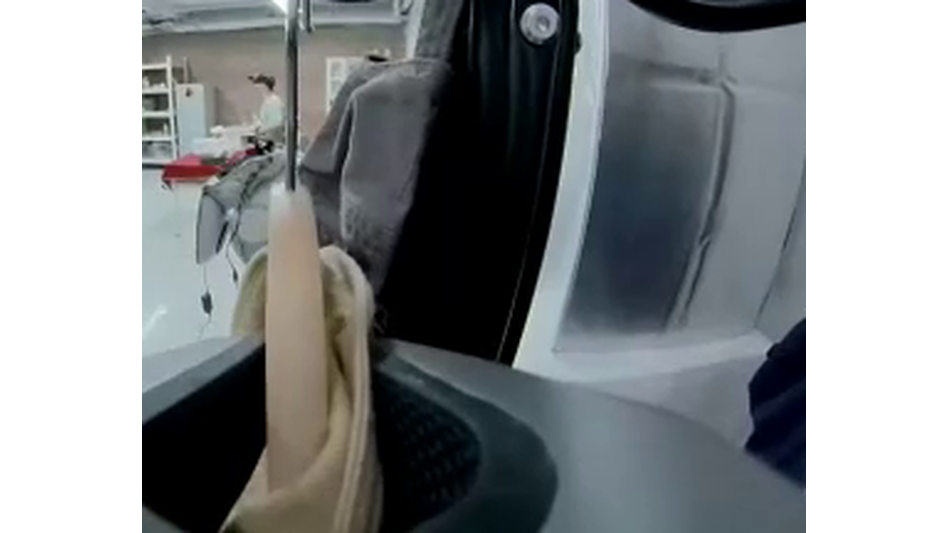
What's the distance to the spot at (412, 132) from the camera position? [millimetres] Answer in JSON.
{"result_mm": 120}
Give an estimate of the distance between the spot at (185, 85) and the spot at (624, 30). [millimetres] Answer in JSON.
{"result_mm": 4865}
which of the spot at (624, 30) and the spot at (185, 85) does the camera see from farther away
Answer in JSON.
{"result": "spot at (185, 85)"}
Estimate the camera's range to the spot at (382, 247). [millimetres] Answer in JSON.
{"result_mm": 131}
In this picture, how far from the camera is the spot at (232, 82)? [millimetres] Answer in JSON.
{"result_mm": 3405}
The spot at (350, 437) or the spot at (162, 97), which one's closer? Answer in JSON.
{"result": "spot at (350, 437)"}
